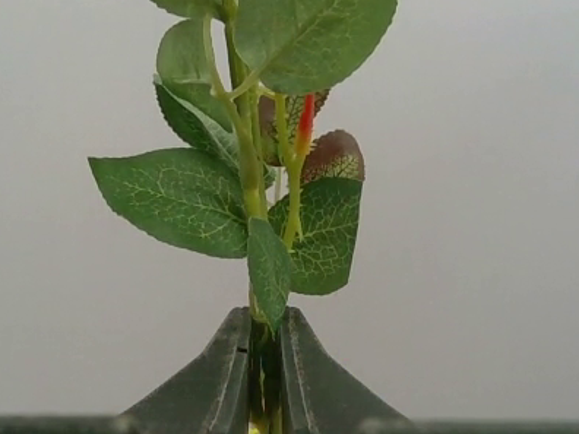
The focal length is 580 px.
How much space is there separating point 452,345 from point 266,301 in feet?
1.527

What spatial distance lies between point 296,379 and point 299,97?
7.4 centimetres

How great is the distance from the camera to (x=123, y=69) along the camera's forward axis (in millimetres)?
564

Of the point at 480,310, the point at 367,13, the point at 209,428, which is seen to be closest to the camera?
the point at 209,428

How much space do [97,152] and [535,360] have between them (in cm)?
47.0

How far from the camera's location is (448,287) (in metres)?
0.554

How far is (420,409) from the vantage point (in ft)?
1.800

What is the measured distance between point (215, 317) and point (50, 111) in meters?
0.262

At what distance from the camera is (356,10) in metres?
0.130

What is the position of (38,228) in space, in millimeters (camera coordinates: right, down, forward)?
(-253, 12, 570)

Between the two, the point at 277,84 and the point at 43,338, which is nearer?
the point at 277,84

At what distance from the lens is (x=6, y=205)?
570 mm

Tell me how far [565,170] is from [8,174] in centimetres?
54.4

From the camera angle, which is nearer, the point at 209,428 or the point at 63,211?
the point at 209,428

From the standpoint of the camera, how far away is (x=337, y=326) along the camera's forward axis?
558 mm

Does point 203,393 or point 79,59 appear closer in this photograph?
point 203,393

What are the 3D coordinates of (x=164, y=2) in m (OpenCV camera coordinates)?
(-0.028, -0.048, 0.131)

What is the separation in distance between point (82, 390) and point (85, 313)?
0.078m

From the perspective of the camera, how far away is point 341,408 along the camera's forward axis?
0.267 ft

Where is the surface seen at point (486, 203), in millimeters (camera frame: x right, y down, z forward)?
(187, -12, 554)

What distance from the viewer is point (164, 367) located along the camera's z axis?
0.562 m

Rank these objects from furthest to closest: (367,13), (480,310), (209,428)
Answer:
(480,310), (367,13), (209,428)

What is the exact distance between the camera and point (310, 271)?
15.4cm
